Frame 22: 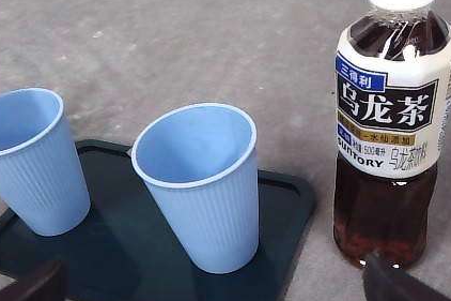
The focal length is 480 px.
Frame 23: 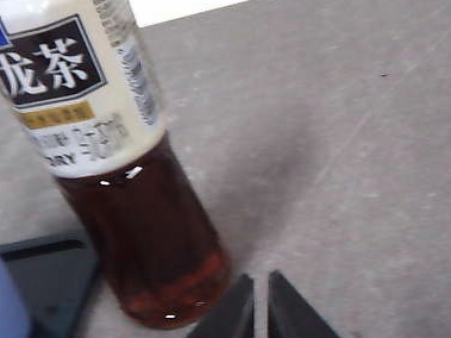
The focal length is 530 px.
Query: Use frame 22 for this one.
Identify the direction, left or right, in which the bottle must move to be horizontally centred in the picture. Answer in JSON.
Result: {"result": "left"}
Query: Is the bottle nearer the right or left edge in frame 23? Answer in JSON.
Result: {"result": "left"}
